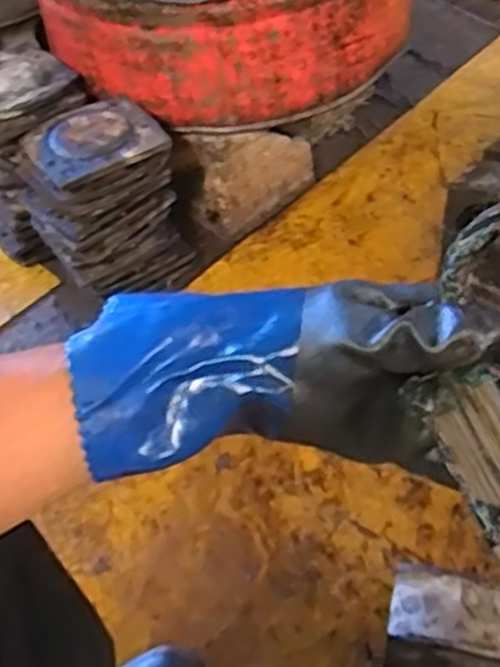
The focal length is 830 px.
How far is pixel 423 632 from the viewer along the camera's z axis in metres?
0.71

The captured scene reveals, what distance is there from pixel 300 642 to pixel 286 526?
4.78 inches

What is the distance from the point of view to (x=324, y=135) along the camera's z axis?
1391 mm

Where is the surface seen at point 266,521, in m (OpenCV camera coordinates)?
(0.018, 0.206, 0.964)

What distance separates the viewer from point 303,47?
103.0 centimetres

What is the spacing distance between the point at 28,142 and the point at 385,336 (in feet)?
2.64

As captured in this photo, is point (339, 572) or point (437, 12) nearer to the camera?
point (339, 572)

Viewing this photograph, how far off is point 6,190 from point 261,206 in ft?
1.23

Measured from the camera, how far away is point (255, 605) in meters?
0.91

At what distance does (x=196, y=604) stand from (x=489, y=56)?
3.664ft

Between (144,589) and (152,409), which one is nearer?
(152,409)

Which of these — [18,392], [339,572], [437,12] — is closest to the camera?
[18,392]

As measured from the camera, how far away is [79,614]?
66.6cm

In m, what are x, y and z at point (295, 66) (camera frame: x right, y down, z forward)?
(0.060, -0.348, 1.045)

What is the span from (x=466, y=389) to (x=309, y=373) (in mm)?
72

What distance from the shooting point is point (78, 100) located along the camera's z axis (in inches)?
42.85

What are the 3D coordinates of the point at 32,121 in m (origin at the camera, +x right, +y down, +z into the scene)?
(-0.287, -0.280, 1.062)

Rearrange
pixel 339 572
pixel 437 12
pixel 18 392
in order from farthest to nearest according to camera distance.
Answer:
pixel 437 12, pixel 339 572, pixel 18 392

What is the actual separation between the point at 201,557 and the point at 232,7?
25.05 inches

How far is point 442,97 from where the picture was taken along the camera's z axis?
4.686 feet

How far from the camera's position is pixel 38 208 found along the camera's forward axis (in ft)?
3.60

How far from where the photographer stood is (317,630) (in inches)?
34.95

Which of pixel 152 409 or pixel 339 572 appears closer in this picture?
pixel 152 409
